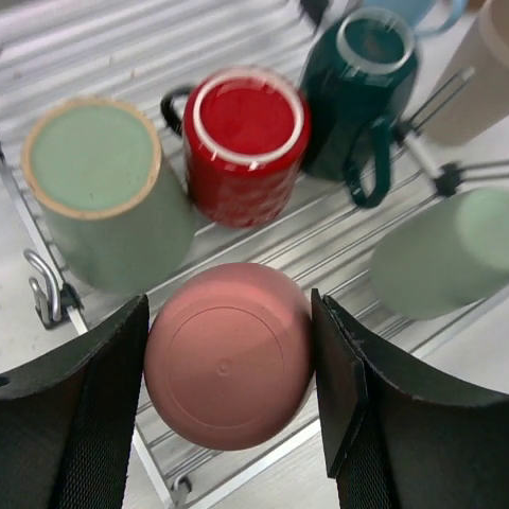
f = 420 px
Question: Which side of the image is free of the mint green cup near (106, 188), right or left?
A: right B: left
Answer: A

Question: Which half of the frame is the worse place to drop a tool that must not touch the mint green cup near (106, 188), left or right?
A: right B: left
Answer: B

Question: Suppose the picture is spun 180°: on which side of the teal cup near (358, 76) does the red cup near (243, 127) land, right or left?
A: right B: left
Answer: A

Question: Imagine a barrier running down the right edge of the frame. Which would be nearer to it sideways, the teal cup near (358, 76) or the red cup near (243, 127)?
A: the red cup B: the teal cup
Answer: B

